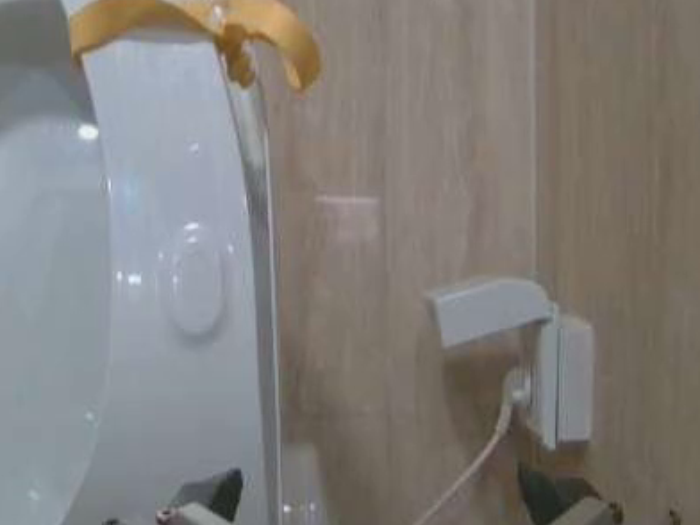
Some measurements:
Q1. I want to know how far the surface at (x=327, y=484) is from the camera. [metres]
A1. The distance from the camera to the surface at (x=327, y=484) is 0.621 metres.

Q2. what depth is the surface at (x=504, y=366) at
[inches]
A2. In this image, the depth of the surface at (x=504, y=366) is roughly 24.4 inches.

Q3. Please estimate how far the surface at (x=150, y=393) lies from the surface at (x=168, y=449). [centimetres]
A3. The vector from the surface at (x=150, y=393) to the surface at (x=168, y=449) has a length of 2.4 centimetres.

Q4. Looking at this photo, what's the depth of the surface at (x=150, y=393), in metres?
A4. The surface at (x=150, y=393) appears at a camera distance of 0.299 metres.

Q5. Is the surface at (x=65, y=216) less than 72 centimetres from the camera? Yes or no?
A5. Yes

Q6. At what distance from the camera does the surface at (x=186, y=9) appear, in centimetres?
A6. The camera is separated from the surface at (x=186, y=9) by 33.9 centimetres.

